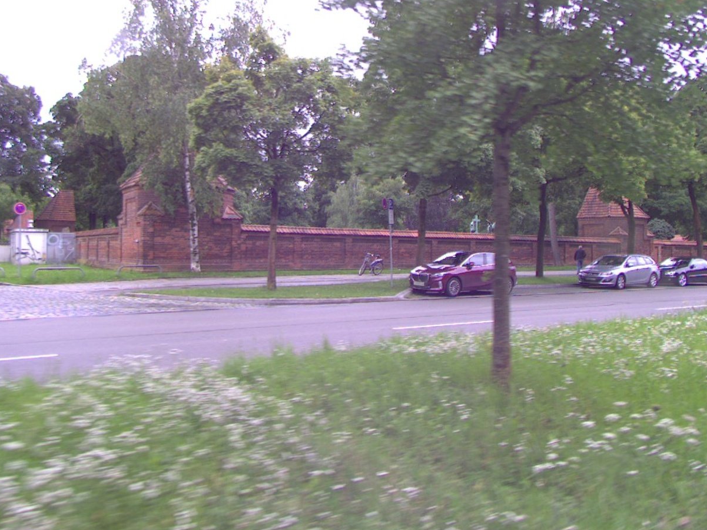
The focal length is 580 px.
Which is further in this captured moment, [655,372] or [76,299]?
[76,299]

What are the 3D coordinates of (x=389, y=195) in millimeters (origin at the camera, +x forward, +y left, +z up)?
(41587, -2472, 4797)

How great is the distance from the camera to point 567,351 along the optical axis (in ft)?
19.5

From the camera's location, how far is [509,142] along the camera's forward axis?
17.7 feet

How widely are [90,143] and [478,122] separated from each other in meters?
56.1

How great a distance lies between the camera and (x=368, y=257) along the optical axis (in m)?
31.9

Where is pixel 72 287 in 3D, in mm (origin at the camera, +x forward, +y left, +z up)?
(19093, 9583, -761)

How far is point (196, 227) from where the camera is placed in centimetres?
2603

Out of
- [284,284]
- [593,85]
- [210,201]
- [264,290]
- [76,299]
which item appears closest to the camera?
[593,85]

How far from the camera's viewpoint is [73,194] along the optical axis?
6552cm

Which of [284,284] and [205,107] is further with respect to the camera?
[284,284]

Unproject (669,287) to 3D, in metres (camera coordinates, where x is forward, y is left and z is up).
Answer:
(25.15, -13.01, -0.89)

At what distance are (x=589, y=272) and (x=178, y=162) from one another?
1845cm

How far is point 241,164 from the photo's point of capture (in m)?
16.3

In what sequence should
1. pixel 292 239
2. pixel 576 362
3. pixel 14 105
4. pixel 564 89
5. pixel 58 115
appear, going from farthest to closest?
pixel 58 115
pixel 14 105
pixel 292 239
pixel 576 362
pixel 564 89

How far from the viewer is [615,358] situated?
5.69 meters

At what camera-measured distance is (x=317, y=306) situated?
15.5 meters

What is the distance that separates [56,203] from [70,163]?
6422mm

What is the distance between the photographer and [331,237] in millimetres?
30485

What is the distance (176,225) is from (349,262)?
9657 millimetres

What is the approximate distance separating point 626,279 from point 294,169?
15932 mm

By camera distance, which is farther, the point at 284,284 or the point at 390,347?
the point at 284,284

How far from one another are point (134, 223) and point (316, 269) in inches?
341
